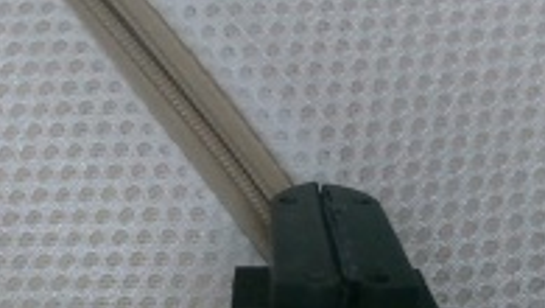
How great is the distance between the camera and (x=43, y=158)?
4.67 inches

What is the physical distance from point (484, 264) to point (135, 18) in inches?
3.29

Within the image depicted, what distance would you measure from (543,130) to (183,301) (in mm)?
76

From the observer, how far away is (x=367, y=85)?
0.395ft

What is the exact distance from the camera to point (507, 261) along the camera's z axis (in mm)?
113

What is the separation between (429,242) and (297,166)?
0.028 m

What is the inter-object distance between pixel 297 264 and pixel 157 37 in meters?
0.066

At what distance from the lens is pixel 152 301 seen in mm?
113

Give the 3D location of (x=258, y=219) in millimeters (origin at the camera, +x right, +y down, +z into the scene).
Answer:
(-3, 12, 110)

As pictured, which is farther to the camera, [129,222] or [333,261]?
[129,222]

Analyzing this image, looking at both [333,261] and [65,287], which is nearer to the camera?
[333,261]

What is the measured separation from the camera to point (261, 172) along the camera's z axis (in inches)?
4.62

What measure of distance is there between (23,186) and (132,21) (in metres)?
0.039

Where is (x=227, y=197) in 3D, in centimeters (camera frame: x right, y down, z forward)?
(-0.9, 0.8, 11.6)

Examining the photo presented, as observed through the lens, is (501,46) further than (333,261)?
Yes

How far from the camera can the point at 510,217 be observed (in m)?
0.114

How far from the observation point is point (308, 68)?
0.398 ft

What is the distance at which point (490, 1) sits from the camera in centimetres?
12.3

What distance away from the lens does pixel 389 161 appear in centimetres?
11.7

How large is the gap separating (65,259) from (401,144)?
0.068m

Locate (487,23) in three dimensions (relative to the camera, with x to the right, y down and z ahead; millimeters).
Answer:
(42, -25, 122)
